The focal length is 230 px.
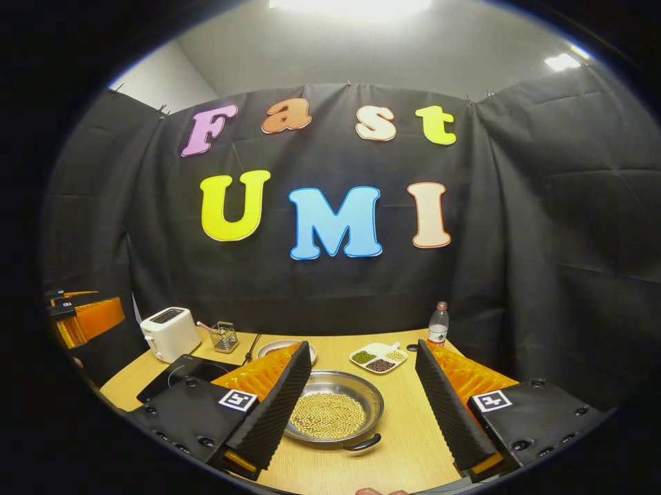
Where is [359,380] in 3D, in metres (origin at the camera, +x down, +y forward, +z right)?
(0.380, 0.459, 0.058)

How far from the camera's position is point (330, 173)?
2.745 feet

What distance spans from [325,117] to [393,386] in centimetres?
115.9

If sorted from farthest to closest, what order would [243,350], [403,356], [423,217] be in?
[423,217]
[243,350]
[403,356]

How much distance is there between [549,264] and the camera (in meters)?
0.492

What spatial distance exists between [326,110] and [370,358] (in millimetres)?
1144

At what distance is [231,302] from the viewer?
85.9 cm

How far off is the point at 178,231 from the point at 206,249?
19.6 centimetres

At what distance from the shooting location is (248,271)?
0.853 m

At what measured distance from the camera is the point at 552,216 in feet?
1.572

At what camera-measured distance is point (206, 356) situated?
60.7 cm

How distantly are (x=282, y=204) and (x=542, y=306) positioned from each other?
110.1 centimetres

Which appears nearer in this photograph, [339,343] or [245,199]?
[339,343]

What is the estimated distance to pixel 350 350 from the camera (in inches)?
27.37

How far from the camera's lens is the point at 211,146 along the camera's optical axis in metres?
0.854

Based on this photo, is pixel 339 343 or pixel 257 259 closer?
pixel 339 343

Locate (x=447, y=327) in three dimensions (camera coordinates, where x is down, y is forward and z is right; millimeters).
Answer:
(279, 561, 346)

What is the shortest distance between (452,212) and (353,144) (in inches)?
20.80

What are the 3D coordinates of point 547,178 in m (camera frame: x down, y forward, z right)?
(-0.312, 0.482, 0.786)

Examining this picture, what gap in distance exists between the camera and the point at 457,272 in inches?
31.96

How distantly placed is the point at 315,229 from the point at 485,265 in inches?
28.69

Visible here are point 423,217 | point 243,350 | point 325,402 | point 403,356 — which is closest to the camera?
point 325,402

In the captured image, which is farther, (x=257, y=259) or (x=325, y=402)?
(x=257, y=259)
